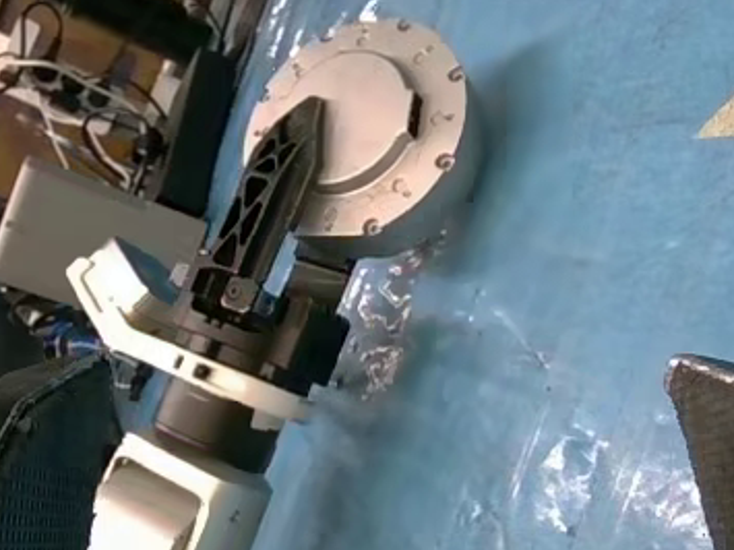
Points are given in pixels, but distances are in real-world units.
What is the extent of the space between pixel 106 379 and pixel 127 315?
0.751 ft

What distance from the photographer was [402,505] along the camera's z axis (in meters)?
0.276

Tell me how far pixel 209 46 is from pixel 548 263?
2.832 ft

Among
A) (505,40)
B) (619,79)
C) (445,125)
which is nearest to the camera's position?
(619,79)

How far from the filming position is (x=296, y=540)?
335 mm

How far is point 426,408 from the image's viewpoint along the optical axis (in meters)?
0.286

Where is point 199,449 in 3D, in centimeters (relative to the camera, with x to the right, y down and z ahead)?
(-6.2, 6.6, 29.9)

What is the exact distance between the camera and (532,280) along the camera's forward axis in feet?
0.849

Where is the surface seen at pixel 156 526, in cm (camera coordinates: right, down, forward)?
(-7.4, 8.8, 27.7)

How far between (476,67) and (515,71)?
36 mm

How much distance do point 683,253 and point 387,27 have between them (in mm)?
158

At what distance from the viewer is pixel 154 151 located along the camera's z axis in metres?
0.805

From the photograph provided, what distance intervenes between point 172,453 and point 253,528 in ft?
0.135

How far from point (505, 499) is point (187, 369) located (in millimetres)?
125

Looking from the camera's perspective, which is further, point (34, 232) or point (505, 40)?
point (34, 232)

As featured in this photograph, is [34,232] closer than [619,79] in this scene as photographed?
No

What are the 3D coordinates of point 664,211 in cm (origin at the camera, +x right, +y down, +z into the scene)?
(7.7, -1.6, 21.9)

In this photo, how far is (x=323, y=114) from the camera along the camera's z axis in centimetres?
31.2

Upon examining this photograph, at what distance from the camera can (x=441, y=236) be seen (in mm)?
324

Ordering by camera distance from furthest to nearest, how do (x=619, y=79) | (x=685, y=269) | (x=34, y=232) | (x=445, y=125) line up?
(x=34, y=232) > (x=445, y=125) > (x=619, y=79) > (x=685, y=269)

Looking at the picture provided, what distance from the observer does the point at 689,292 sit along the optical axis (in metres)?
0.200

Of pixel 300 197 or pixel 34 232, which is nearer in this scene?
pixel 300 197

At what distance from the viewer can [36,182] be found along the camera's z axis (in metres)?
0.653
